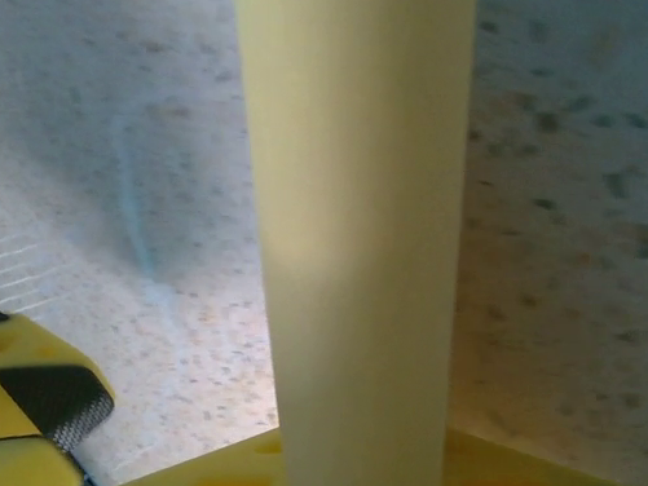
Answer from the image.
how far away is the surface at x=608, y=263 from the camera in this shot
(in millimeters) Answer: Looks like 68 millimeters.
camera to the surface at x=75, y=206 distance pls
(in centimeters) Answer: 22.2 centimeters or so.
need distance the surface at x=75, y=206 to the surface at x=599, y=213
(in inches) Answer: Roughly 8.3 inches.
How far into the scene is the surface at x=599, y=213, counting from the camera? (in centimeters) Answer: Somewhere near 6.7 centimeters.
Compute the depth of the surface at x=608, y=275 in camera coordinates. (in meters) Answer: Roughly 0.069 meters from the viewpoint.
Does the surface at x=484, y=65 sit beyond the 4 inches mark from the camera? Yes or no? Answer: No.
